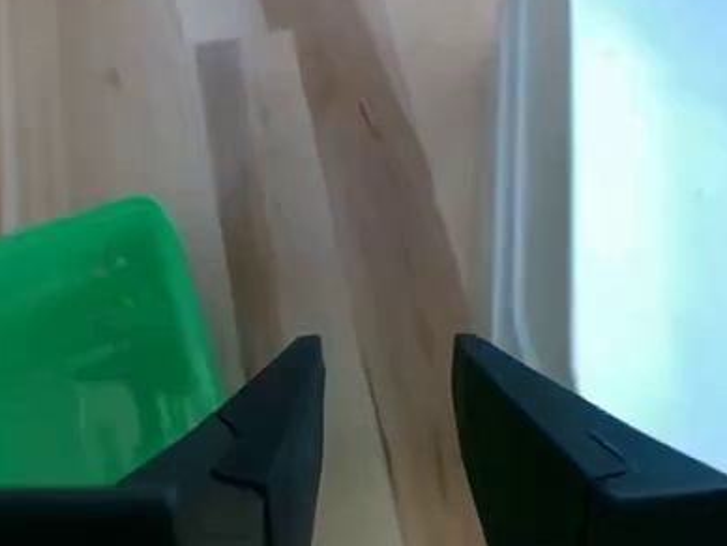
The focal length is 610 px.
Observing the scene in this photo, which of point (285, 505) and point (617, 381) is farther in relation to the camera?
point (617, 381)

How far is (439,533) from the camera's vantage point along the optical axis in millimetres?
213

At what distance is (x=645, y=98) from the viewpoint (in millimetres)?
249

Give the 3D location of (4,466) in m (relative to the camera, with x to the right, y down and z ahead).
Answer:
(-0.124, 0.067, 0.204)

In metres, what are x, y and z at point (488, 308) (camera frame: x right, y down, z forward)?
(0.048, 0.014, 0.238)

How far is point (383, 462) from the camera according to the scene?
21.9 centimetres

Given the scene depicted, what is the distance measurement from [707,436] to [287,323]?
6.26 inches

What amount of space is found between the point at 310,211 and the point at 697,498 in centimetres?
20.8

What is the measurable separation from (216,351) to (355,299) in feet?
0.185

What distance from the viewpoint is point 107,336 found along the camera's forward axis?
0.209 m

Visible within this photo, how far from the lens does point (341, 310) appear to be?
234mm

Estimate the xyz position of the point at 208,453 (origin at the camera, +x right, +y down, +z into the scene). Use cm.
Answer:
(-1.6, 1.9, 6.4)

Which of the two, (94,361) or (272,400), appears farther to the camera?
(94,361)

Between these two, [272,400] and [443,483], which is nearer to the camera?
[272,400]

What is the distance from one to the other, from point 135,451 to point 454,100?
190 millimetres

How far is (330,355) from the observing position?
0.751ft

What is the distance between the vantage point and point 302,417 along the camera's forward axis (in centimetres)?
7.5

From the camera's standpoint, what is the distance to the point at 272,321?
0.760 feet

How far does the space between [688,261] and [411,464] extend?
5.15 inches

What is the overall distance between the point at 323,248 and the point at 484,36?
0.413 ft

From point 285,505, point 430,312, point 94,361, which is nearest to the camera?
point 285,505

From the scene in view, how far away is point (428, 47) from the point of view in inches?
10.73

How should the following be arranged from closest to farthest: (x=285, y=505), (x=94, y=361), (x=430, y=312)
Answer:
(x=285, y=505)
(x=94, y=361)
(x=430, y=312)
